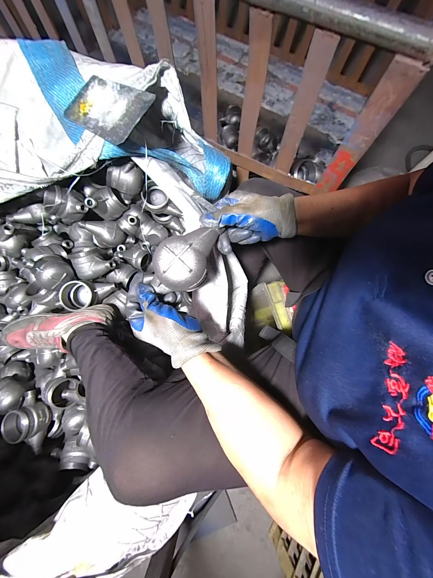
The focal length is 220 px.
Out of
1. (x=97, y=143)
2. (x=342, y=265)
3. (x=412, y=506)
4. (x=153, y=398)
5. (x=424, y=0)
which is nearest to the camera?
(x=412, y=506)

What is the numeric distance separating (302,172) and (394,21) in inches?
16.62

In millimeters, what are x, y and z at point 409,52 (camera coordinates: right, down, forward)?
(253, -310, 290)

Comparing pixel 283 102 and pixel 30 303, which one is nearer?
pixel 30 303

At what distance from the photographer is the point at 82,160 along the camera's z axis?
48.7 centimetres

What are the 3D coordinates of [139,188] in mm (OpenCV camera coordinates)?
(-205, -270, 592)

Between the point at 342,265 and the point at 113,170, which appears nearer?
the point at 342,265

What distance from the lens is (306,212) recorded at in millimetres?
325

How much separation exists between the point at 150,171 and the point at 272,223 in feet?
1.075

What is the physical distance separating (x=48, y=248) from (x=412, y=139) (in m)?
2.191

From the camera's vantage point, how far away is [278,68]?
1.122 metres

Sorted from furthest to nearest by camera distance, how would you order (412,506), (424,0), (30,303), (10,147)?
(424,0) → (30,303) → (10,147) → (412,506)

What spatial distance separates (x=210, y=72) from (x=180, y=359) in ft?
1.889

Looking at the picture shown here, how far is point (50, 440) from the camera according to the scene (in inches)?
23.72

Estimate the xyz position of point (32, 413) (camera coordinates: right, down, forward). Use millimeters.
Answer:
(-470, 319, 565)

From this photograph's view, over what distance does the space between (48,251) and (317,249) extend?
25.99 inches

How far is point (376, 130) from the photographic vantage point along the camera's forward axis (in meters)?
0.384

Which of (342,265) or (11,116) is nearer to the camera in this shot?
(342,265)

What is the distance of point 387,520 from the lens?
13.1 cm

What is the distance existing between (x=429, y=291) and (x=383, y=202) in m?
0.201

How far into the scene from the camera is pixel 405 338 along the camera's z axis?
152mm

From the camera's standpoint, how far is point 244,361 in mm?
361

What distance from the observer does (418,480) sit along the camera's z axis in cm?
11.7
